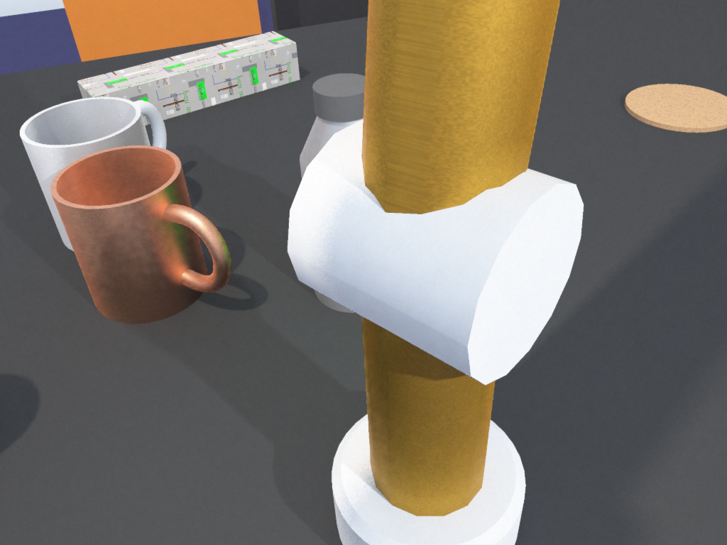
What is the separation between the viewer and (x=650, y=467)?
29.2 centimetres

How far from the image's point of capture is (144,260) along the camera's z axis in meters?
0.36

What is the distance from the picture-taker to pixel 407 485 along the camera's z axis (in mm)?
230

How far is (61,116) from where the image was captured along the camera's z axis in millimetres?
443

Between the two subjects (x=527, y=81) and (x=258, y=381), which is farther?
(x=258, y=381)

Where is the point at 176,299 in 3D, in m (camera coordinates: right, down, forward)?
(-0.110, 0.016, 0.383)

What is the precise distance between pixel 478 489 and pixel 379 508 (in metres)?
0.04

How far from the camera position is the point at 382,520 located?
0.784ft

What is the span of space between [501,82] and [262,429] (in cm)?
22.5

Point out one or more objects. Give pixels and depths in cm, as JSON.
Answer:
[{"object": "coaster", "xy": [679, 107], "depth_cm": 57.1}, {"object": "mug", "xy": [138, 233], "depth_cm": 34.8}]

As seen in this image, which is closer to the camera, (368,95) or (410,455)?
(368,95)

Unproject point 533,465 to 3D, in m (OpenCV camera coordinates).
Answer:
(0.077, 0.088, 0.295)

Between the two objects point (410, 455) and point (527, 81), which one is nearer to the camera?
point (527, 81)

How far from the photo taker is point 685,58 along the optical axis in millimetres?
670

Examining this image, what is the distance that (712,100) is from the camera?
0.58m

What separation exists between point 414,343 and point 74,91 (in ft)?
2.04

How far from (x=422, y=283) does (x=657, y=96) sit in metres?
0.53

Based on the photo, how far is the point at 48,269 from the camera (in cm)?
42.9
